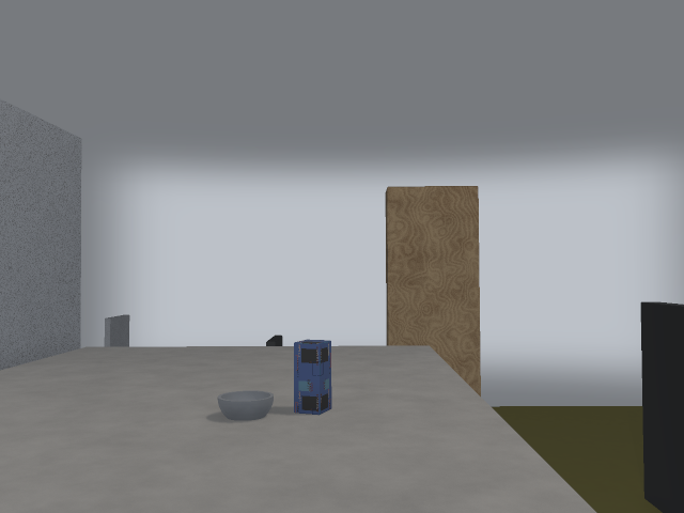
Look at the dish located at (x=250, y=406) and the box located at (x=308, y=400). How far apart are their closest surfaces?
2.5 centimeters

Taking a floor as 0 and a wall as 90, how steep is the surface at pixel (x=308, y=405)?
90 deg

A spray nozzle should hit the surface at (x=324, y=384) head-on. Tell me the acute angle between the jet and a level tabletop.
0 deg

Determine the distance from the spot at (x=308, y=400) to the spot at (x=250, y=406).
7.3 centimeters

